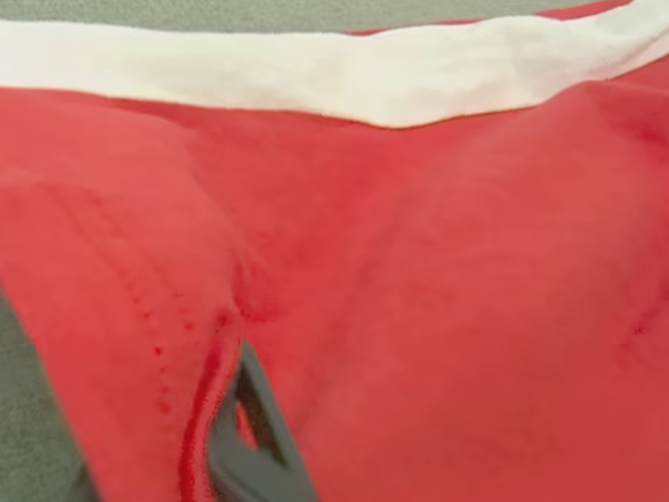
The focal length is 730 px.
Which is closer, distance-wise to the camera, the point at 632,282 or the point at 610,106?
the point at 632,282

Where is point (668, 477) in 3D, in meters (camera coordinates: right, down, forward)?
(0.066, 0.046, 0.160)

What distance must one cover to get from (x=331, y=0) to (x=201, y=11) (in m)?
0.059

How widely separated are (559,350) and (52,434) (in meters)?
0.102

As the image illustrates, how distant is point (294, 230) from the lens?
0.164 m

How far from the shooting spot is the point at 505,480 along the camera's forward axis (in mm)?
143

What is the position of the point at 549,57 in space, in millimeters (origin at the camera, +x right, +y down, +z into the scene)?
(60, -56, 231)

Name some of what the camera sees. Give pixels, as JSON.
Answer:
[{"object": "red hem", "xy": [179, 487]}]

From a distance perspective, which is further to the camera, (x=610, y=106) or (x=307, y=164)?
(x=610, y=106)

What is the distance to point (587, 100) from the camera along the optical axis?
22.2cm

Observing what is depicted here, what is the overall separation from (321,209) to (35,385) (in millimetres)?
77

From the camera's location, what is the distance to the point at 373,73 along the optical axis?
210 millimetres

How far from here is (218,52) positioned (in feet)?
0.624

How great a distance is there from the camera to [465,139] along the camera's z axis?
0.680 ft

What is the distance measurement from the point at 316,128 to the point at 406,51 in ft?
0.145

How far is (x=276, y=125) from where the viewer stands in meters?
0.186

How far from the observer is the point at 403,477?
133 mm
